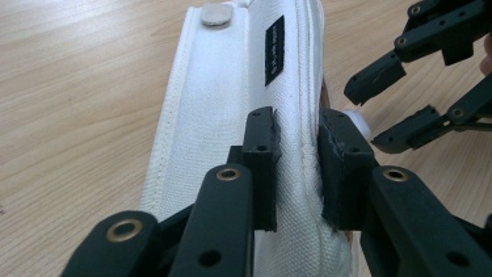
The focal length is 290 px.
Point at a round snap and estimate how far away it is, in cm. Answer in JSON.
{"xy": [215, 15], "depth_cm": 23.2}
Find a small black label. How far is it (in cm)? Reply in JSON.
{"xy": [274, 50], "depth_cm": 15.4}
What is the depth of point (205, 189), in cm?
7.1
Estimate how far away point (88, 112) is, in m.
0.192
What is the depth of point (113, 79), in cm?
21.0
